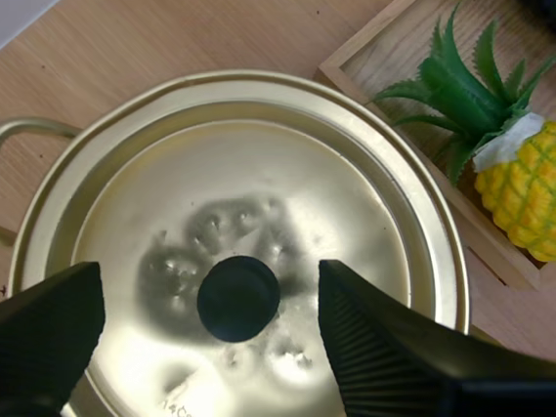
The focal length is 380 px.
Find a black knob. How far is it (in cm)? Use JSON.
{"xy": [239, 297], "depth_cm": 11.8}
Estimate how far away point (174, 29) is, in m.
0.234
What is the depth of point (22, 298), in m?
0.083
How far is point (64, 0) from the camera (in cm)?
23.8
